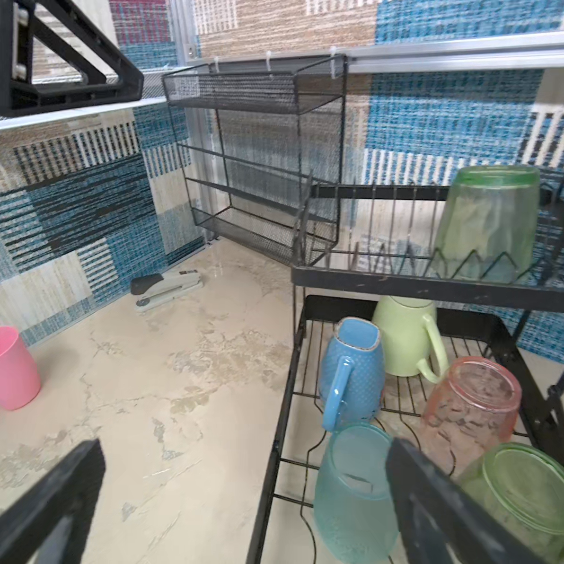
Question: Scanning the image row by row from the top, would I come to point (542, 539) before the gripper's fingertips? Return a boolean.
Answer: False

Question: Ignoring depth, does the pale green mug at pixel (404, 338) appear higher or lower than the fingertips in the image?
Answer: Higher

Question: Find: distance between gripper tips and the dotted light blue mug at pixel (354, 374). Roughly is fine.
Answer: 306 millimeters

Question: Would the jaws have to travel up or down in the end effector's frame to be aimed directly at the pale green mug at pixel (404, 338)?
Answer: Down

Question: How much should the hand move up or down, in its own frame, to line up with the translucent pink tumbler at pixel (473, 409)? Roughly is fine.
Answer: Down 163 millimeters

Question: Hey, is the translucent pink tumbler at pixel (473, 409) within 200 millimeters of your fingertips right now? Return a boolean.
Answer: False

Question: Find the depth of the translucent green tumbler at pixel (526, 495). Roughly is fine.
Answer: 253 millimeters

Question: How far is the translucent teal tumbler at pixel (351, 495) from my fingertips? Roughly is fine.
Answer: 203 millimeters

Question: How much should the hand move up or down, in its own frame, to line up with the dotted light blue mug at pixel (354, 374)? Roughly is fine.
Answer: Down 167 millimeters

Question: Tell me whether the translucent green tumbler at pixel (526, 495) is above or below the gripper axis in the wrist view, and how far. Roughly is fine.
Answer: Down 167 millimeters

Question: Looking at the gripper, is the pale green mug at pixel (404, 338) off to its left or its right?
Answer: Right

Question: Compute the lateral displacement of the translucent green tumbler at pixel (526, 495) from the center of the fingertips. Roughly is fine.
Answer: Right 223 millimeters

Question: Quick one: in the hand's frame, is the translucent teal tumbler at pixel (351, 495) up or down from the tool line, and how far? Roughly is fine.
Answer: Down 162 millimeters

